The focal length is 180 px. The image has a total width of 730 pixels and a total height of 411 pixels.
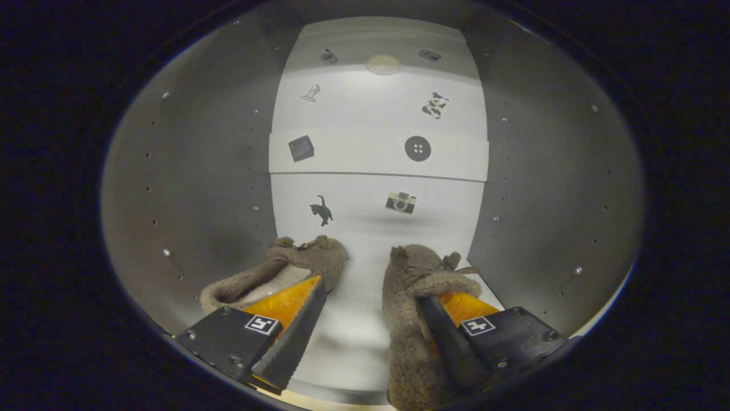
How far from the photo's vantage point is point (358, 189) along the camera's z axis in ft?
0.846

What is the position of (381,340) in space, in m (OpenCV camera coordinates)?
(0.011, 0.142, 0.126)

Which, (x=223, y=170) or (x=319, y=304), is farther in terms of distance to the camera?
(x=223, y=170)

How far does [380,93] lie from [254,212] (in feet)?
0.879

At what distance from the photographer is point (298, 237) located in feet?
0.928

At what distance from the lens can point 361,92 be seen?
0.720 ft

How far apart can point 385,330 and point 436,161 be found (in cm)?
24.9

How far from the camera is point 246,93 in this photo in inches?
5.93

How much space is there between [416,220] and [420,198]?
36 mm

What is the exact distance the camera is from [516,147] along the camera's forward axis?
0.158 m

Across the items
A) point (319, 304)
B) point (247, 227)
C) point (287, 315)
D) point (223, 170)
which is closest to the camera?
point (287, 315)

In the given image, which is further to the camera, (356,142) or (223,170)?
(356,142)

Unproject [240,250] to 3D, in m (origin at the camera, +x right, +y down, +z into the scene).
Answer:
(-0.170, 0.065, 0.191)

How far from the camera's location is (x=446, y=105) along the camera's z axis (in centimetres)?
21.7

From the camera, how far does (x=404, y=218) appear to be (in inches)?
10.46

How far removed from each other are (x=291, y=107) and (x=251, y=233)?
0.748ft

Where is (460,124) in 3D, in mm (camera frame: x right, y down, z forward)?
(135, -143, 223)

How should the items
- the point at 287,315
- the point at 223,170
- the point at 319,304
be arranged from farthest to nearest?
the point at 223,170, the point at 319,304, the point at 287,315

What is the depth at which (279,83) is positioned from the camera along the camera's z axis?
212 mm

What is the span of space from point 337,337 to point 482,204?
0.920ft

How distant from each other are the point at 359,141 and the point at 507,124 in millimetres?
213

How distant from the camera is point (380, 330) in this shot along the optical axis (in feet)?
0.465

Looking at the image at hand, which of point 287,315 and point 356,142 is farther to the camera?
point 356,142
